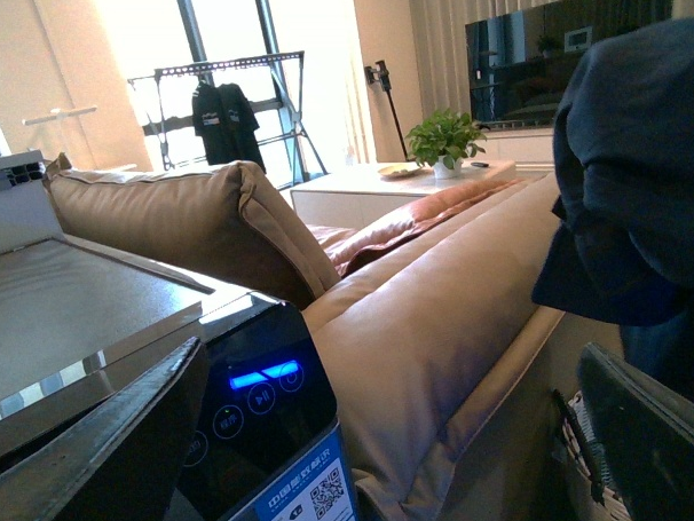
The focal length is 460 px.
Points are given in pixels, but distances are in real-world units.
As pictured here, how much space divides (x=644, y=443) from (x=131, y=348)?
275 millimetres

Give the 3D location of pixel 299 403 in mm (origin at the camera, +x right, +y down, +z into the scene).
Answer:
(-30, 92, 290)

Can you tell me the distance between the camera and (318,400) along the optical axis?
0.987 ft

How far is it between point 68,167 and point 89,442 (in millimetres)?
1235

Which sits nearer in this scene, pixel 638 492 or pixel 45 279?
pixel 638 492

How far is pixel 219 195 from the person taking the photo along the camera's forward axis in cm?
63.3

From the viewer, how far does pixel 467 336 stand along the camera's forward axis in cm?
52.2

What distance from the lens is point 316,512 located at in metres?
0.309

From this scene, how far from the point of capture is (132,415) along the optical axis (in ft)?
0.240

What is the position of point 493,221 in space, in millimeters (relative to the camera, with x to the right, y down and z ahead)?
(237, -63, 744)

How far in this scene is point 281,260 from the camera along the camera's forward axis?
25.36 inches

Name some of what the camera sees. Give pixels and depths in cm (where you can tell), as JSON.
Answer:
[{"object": "dark navy clothes", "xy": [643, 183]}, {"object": "woven basket", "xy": [585, 471]}, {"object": "drying rack", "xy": [217, 65]}, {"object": "tan sofa", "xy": [413, 310], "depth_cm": 51.5}]

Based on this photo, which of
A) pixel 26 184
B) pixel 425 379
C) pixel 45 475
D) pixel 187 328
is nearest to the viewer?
pixel 45 475

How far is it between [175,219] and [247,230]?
0.427 feet

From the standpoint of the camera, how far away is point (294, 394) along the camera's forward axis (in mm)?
287

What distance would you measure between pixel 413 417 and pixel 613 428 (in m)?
0.349

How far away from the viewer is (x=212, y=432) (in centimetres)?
24.6

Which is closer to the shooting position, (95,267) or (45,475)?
(45,475)
